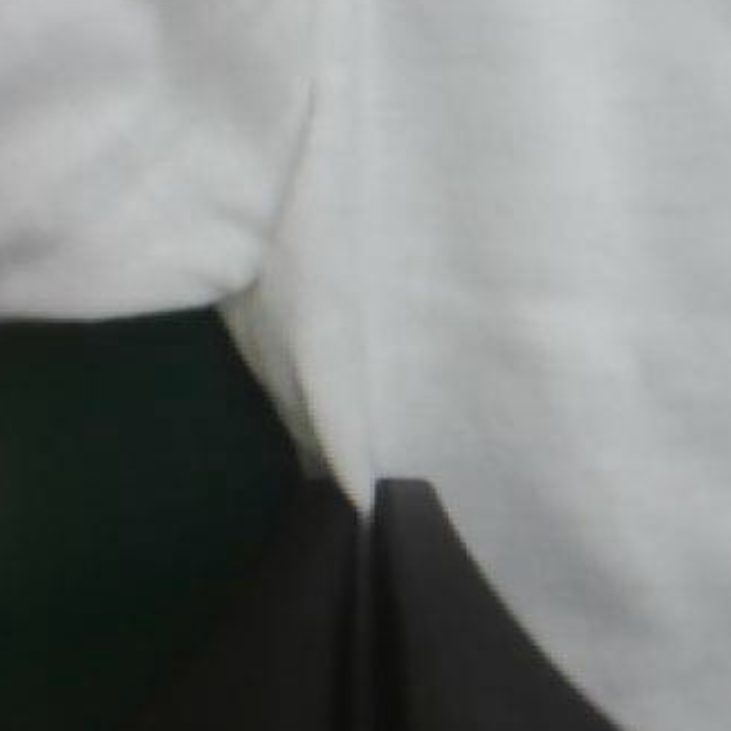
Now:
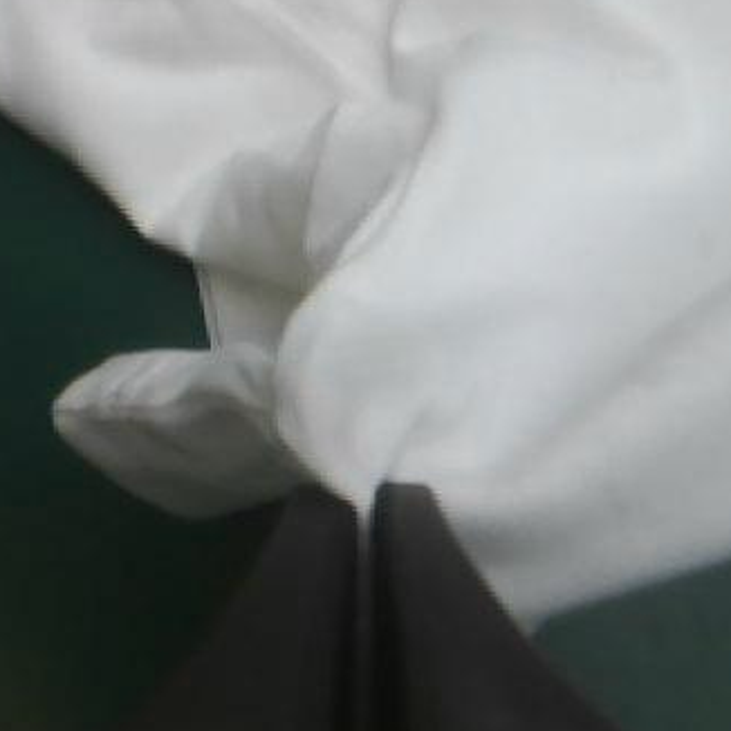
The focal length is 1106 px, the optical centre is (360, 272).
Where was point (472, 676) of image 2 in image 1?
on the gripper
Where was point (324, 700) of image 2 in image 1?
on the gripper
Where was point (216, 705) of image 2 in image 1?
on the gripper
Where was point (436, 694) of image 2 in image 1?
on the gripper
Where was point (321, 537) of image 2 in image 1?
on the gripper
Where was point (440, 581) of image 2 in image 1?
on the gripper
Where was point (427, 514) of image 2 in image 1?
on the gripper
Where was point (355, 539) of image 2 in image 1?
on the gripper
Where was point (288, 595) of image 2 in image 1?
on the gripper
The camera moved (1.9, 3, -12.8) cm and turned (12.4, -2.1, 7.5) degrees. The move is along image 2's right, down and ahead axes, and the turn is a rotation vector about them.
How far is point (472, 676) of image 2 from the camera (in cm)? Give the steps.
Same point in image 1: it moves with the camera, so can't triangulate
Depth ≈ 7.9 cm
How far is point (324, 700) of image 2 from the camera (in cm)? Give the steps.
Same point in image 1: it moves with the camera, so can't triangulate
Depth ≈ 7.9 cm
